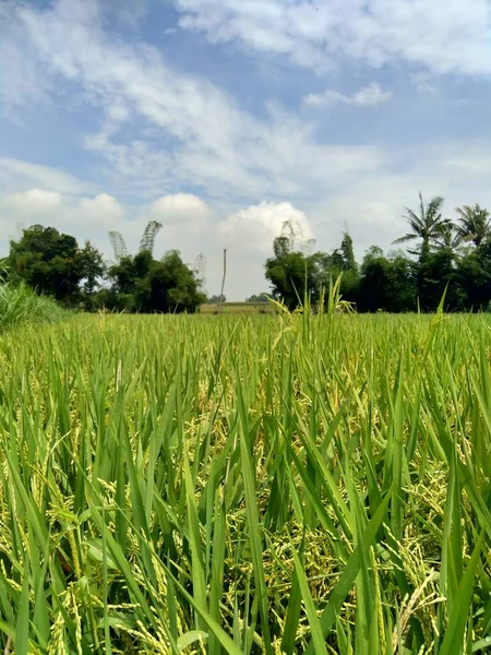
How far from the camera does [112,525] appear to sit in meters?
0.61

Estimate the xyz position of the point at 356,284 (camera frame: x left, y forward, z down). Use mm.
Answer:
(-6988, 30156, -2719)

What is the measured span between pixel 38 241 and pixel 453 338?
36.5m

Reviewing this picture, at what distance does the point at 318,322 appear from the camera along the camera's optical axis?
1751mm

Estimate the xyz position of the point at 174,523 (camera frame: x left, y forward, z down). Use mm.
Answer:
(82, 551, 226)

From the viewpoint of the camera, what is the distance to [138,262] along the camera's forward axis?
34.2 m

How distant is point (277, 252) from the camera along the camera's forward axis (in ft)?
120

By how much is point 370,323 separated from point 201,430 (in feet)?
7.37

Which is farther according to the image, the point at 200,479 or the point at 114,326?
the point at 114,326

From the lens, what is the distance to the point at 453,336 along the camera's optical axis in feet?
5.30

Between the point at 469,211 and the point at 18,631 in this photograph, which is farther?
the point at 469,211

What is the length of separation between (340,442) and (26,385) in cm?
81

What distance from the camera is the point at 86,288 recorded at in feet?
111

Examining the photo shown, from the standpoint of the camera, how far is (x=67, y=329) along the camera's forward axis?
285 centimetres

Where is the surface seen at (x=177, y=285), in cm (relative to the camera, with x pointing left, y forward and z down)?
(437, 3061, -269)

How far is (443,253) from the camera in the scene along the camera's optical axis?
2658 cm

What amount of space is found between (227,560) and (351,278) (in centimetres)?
3140

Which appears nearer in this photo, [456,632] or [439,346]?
[456,632]

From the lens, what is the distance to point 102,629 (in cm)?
48

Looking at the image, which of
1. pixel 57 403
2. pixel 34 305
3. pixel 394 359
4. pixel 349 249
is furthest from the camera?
pixel 349 249

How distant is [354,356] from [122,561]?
1.21 meters

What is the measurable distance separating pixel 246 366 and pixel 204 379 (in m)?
0.15

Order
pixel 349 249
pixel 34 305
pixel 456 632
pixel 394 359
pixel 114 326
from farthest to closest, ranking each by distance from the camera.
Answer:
pixel 349 249
pixel 34 305
pixel 114 326
pixel 394 359
pixel 456 632
